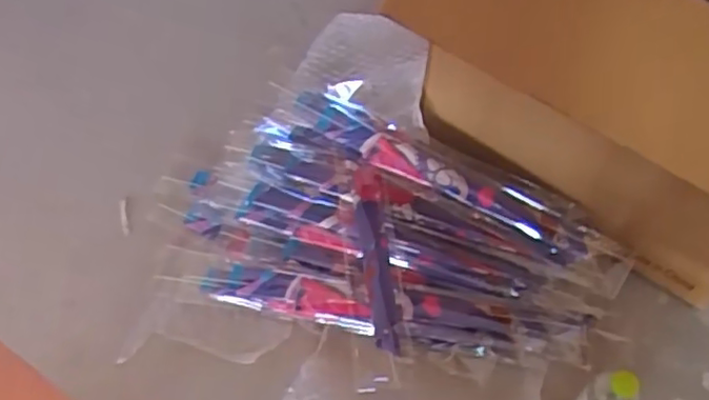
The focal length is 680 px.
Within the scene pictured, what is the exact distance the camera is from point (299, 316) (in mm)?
1091

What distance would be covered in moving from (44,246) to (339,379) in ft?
1.920

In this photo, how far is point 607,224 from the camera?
1110mm

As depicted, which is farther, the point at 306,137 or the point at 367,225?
the point at 306,137

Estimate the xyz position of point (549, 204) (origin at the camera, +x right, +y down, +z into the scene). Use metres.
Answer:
(0.335, 0.008, 1.154)

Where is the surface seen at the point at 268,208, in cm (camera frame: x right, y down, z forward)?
(-14.8, 1.5, 116.6)

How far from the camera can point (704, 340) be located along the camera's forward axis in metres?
1.090

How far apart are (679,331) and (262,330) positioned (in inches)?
26.64

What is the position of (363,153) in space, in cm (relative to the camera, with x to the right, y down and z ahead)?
(1.6, -8.3, 118.8)

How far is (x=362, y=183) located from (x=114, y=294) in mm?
460

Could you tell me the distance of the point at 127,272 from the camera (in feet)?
3.817

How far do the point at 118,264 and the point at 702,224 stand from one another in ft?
3.073

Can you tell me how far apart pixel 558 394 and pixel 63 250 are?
0.867 meters

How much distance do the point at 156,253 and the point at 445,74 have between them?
1.905 feet

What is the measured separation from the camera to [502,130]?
1080 millimetres

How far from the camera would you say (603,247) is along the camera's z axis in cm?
108.1

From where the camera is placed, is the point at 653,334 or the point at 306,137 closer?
the point at 653,334

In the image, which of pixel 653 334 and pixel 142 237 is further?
pixel 142 237

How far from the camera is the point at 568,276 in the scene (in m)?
1.084

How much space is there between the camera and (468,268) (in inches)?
43.14

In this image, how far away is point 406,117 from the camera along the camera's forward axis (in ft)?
4.030
